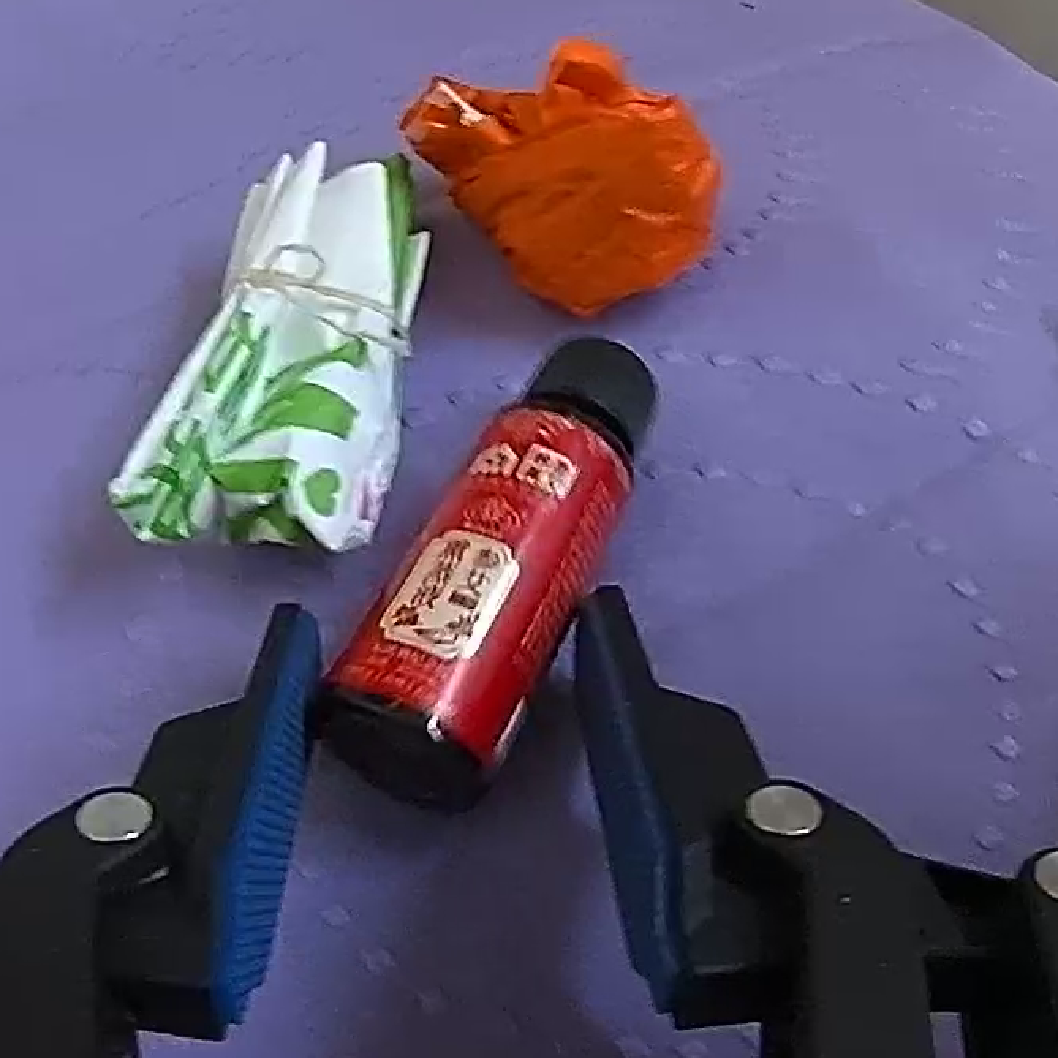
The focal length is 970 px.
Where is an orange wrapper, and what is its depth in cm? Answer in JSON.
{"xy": [593, 181], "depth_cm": 15.7}
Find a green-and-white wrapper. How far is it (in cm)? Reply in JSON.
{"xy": [269, 437], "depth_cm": 12.8}
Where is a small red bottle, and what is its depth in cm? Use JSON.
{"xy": [435, 672], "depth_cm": 10.8}
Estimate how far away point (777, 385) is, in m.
0.16
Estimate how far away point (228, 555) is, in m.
0.14
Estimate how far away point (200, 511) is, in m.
0.13
